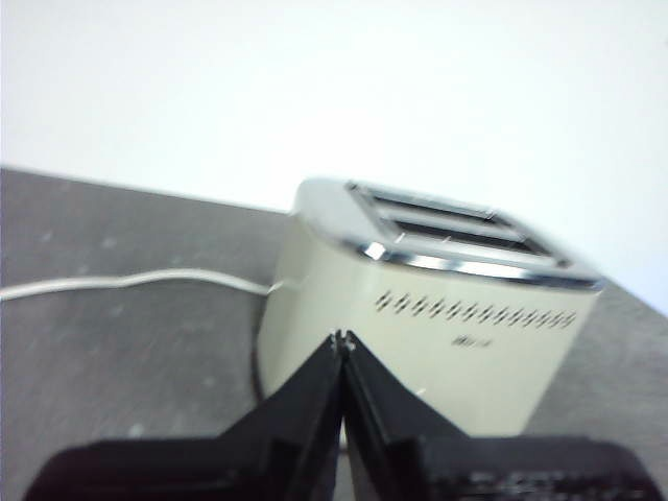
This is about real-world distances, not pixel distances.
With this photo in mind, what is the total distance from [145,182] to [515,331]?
609mm

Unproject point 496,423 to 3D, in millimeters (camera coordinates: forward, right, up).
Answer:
(399, 129, -144)

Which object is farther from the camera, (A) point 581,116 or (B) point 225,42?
(A) point 581,116

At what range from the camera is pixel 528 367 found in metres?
0.37

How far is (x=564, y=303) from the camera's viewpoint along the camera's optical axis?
348 mm

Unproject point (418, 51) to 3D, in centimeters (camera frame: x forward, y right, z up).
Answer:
(72.7, 11.6, 30.5)

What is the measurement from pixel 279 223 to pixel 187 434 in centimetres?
46.6

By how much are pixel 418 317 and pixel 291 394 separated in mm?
231

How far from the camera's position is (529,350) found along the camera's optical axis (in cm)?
36.3

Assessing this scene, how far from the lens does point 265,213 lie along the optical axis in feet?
2.65

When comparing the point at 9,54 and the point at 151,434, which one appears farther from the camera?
the point at 9,54

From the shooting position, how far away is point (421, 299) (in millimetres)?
309

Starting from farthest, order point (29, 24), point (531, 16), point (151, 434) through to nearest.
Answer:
point (531, 16) → point (29, 24) → point (151, 434)

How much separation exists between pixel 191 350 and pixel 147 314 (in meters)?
0.07

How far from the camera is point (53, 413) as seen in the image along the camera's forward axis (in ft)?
1.10

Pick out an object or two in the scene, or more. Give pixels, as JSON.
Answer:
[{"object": "white cable", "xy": [137, 280]}]

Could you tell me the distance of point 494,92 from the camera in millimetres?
777

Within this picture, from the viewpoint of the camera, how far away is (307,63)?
2.315 feet
